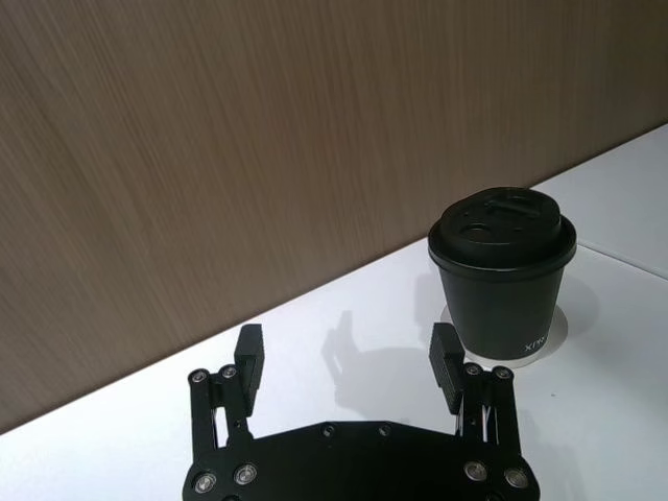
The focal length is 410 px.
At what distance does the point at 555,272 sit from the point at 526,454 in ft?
0.346

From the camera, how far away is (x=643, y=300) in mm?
320

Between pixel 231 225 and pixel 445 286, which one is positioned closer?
pixel 445 286

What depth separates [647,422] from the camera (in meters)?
0.237

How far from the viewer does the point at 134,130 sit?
0.299 meters

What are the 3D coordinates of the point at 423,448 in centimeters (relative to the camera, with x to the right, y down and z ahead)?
(2.5, 5.4, 11.2)

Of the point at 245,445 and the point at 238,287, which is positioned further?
the point at 238,287

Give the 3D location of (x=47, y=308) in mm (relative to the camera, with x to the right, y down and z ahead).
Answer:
(-223, 44, 318)

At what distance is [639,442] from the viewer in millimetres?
228

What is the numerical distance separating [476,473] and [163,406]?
0.944 ft

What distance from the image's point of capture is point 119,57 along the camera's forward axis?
279 millimetres

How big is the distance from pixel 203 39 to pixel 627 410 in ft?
1.227

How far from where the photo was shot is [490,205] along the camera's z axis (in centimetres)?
27.3

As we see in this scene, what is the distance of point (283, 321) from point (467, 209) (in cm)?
20.4

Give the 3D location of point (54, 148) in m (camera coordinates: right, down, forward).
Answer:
(-0.193, -0.072, 0.281)

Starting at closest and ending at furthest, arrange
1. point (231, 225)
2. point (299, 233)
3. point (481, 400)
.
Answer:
point (481, 400), point (231, 225), point (299, 233)

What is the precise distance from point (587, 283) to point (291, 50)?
314mm

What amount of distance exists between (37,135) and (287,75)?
0.185 m

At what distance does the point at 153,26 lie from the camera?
28.1cm

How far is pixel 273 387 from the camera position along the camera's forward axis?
1.051 feet

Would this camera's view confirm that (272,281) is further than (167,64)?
Yes

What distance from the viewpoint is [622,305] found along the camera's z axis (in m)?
0.318

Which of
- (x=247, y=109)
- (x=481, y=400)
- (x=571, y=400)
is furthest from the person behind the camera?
(x=247, y=109)
